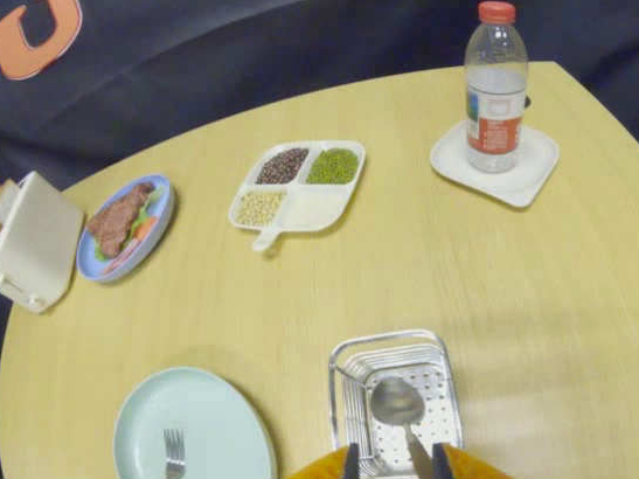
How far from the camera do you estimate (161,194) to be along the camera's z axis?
0.563m

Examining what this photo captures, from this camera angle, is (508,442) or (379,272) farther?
(379,272)

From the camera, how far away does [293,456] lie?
0.895ft

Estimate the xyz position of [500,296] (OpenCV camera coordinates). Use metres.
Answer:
(0.156, 0.055, 0.297)

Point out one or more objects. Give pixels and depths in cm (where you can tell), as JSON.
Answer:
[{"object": "white toaster", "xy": [29, 242]}, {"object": "wire cutlery holder", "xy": [438, 409]}, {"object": "white coaster", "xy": [494, 168], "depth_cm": 37.3}, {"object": "light green plate", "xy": [219, 431], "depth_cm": 30.1}, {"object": "divided dish", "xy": [298, 186], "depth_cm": 45.6}, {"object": "pale wooden table", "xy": [581, 303], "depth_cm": 26.2}]

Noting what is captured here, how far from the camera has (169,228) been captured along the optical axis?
1.754 ft

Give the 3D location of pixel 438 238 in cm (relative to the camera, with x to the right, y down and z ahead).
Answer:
(11.6, -0.2, 35.8)

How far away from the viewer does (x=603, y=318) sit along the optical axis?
0.245 meters

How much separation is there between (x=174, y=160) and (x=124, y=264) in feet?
0.937

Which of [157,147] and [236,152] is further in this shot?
[157,147]

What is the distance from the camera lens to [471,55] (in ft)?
0.938

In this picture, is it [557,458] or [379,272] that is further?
[379,272]

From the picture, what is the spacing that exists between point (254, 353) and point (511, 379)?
239 mm

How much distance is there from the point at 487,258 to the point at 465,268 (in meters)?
0.024

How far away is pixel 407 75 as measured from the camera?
1.968 ft

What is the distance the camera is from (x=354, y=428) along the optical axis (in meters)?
0.228

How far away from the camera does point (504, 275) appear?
308 millimetres

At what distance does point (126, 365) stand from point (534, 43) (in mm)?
987
